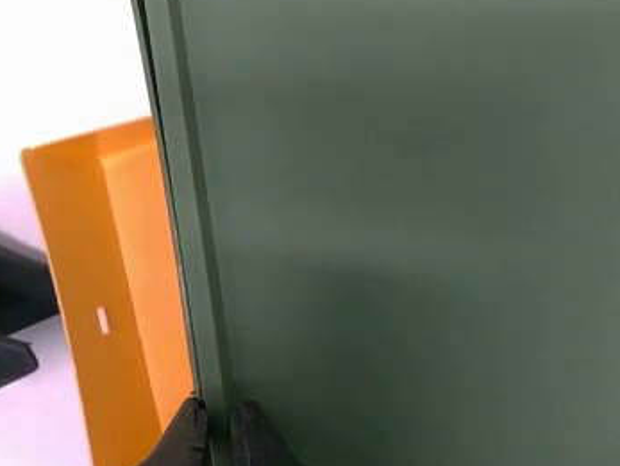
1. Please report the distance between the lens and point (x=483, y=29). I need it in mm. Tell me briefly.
Point (x=483, y=29) is at a depth of 134 millimeters.
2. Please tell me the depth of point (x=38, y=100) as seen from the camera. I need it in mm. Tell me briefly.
Point (x=38, y=100) has a depth from the camera of 404 millimeters.
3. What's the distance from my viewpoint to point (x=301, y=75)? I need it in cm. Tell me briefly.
Point (x=301, y=75) sits 13.9 centimeters from the camera.
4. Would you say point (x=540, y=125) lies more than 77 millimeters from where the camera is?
Yes
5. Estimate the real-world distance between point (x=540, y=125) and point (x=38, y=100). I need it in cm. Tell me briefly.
The distance separating point (x=540, y=125) and point (x=38, y=100) is roughly 34.0 centimeters.
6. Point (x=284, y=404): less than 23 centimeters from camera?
Yes
